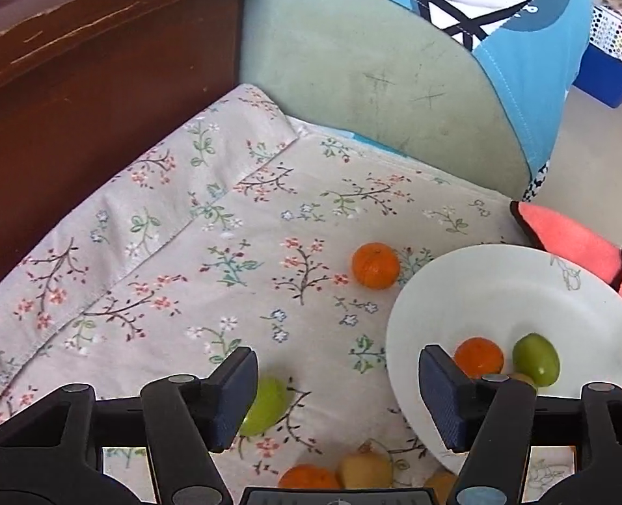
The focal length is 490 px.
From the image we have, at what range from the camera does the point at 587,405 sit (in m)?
0.080

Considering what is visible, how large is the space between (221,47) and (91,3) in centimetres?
19.6

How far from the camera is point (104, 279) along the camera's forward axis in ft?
0.984

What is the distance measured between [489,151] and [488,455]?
1.301 feet

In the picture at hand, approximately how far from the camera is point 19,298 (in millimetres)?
246

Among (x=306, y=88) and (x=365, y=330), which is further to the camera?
(x=306, y=88)

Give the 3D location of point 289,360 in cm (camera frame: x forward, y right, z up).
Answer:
(28.0, -1.3, -6.3)

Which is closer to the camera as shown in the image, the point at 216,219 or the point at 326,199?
the point at 216,219

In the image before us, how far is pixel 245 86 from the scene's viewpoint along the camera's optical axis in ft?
1.464

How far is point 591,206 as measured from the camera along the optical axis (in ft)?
3.333

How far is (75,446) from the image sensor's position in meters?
0.073

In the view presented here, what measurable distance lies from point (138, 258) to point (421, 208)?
234 millimetres

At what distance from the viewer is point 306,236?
0.359m

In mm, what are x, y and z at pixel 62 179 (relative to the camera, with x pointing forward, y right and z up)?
(287, -164, 47)

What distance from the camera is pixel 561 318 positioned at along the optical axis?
0.315m

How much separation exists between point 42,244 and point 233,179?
0.172m

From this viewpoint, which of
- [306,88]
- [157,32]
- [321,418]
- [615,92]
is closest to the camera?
[321,418]
